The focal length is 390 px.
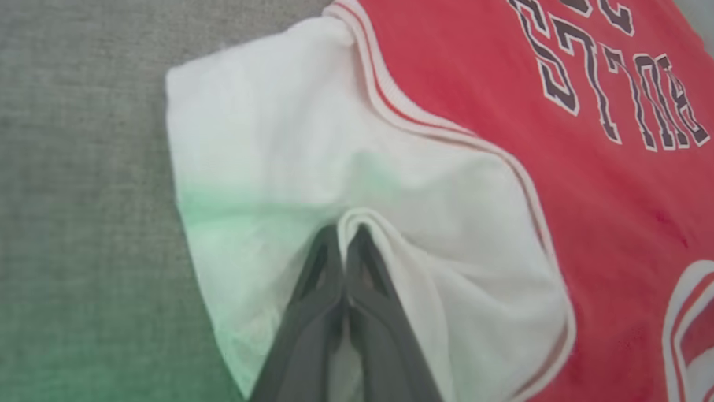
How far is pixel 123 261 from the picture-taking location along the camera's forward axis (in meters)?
0.079

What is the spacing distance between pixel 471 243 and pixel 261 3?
0.092 m

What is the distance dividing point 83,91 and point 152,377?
0.207 ft

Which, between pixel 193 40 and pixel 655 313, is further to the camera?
pixel 655 313

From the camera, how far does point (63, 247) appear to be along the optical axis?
0.245ft

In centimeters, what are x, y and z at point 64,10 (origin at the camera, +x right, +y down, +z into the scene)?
(-6.9, -4.5, 8.5)

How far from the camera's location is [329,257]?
83 millimetres

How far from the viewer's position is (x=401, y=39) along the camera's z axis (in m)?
0.124

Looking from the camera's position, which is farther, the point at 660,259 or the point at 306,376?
the point at 660,259

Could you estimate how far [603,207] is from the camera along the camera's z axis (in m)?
0.145

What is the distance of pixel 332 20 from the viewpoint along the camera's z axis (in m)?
0.112

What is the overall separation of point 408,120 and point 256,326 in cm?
6.9

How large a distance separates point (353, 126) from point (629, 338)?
113 mm

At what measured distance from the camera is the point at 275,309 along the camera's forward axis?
0.083 meters

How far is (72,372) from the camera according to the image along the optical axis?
0.235ft

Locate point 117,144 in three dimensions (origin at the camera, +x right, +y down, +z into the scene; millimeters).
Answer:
(-53, -12, 83)

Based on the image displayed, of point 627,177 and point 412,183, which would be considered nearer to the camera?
point 412,183

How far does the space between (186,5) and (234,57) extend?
0.072ft

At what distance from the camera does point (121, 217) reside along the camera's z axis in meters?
0.080

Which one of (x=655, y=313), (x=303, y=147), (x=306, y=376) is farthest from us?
(x=655, y=313)

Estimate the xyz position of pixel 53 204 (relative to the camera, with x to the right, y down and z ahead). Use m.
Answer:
(-0.061, 0.001, 0.075)

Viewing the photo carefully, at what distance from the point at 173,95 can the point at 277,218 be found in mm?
38

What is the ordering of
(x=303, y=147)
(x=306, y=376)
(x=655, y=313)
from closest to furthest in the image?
(x=306, y=376)
(x=303, y=147)
(x=655, y=313)
